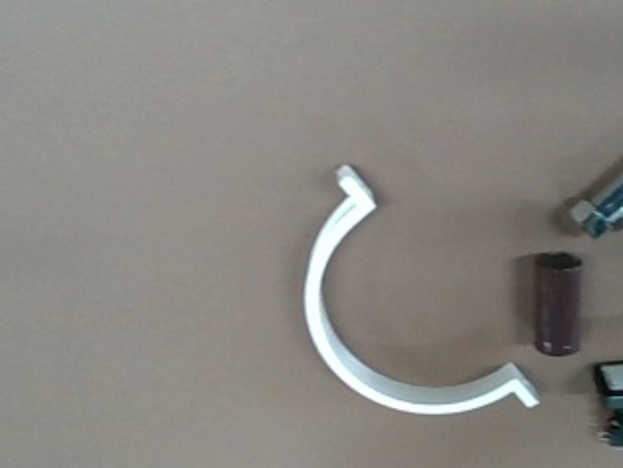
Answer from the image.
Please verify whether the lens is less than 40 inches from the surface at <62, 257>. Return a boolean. True
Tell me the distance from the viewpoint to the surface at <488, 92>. 17.9 inches
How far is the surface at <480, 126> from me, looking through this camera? 18.1 inches
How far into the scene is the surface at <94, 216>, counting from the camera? 19.7 inches
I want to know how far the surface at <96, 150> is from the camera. 19.2 inches
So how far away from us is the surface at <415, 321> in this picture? 19.9 inches
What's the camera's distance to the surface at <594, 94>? 17.7 inches
